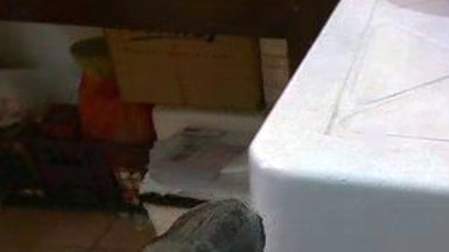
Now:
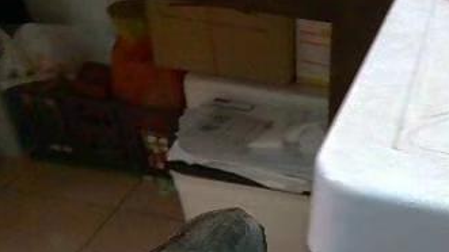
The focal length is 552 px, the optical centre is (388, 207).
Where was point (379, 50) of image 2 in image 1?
[318, 49]
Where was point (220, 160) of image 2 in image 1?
[193, 188]
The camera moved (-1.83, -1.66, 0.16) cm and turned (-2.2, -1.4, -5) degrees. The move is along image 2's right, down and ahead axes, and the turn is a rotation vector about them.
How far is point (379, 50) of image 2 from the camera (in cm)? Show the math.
Same point in image 1: (318, 49)
Lens distortion: small
Without the rotation = (318, 49) rotated by (2.2, 1.4, 5) degrees = (346, 21)
Parallax in x = 346 - 379 = -33 px
Pixels from centre = 346 - 388 = -42 px
Depth = (focal length × move right - pixels from centre × move ahead) / parallax = (552 × (-1.83) - (-42) × 0.16) / (-33) = (-1010.16 - (-6.72)) / (-33) = -1003.44 / (-33) = 30.4 cm
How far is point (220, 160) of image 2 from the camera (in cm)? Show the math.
Same point in image 1: (193, 188)
Lens distortion: small
Without the rotation = (193, 188) rotated by (2.2, 1.4, 5) degrees = (211, 151)
Parallax in x = 211 - 220 = -9 px, too small to triangulate
Estimated depth ≈ 100.6 cm
